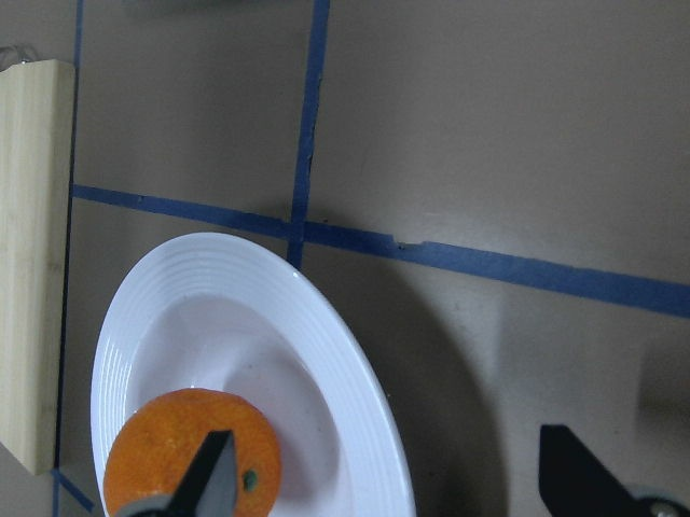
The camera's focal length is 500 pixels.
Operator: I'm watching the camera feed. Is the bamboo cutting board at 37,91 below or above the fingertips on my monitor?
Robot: In the picture, the bamboo cutting board at 37,91 is above the fingertips.
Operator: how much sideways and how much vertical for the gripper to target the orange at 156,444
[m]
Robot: It needs 0.090 m left and 0.024 m down.
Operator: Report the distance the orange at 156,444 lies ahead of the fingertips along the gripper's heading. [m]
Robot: 0.043 m.
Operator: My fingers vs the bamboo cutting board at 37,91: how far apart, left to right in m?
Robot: It comes to 0.251 m left.
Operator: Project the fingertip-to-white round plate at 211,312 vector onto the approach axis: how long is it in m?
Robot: Approximately 0.090 m.
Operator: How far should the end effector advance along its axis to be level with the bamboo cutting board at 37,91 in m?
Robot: Around 0.242 m forward.
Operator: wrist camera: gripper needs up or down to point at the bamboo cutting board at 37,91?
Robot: Up.
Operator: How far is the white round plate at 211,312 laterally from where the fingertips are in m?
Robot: Should be 0.079 m left.
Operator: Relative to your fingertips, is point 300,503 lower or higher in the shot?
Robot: Point 300,503 is lower in the shot.
